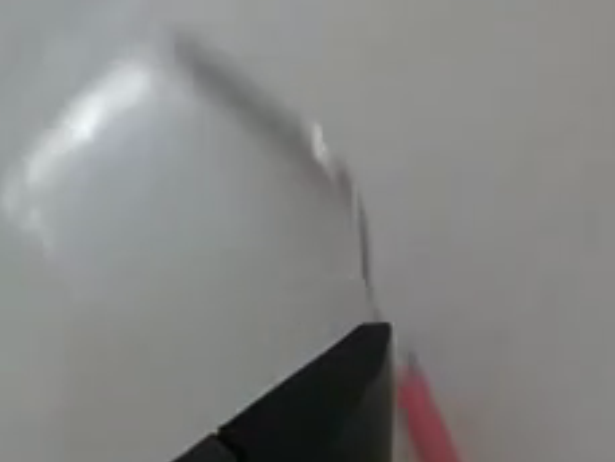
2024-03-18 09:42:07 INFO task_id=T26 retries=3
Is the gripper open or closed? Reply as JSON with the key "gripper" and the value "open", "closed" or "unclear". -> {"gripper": "unclear"}
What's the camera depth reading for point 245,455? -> 7.3 centimetres
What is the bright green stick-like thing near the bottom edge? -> It's reddish-pink, not green.
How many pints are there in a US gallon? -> There are 8 pints in a US gallon.
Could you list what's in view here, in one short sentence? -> I can see a black angular piece, a thin reddish-pink stick-like thing, and a blurry, shiny whitish shape on a pale grey background.
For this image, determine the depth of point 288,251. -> 27.0 centimetres
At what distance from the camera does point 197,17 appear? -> 27.3 centimetres
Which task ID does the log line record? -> The log line records task ID T26.
